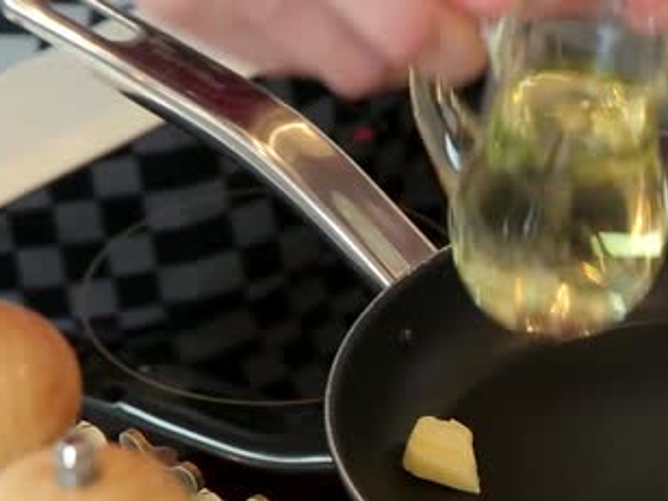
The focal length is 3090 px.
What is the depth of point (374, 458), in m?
1.074
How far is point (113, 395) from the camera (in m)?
1.106
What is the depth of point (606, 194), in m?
0.971
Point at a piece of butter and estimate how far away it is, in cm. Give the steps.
Position in the image: (443, 454)
Edges: (413, 428), (478, 486)
Apparent size = sqrt((478 - 413)^2 + (486 - 428)^2) = 87 px
Real size: about 3.0 cm
Depth = focal length * real size / apparent size = 3090 * 3.0 / 87 = 106.6 cm
